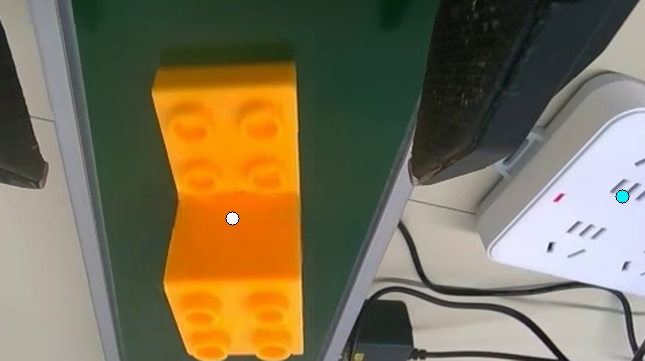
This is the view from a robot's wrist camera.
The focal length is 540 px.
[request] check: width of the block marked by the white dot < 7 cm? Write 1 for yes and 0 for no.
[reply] 1
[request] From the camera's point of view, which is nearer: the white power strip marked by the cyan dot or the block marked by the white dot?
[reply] The block.
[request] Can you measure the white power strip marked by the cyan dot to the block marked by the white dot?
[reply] 17.8 cm.
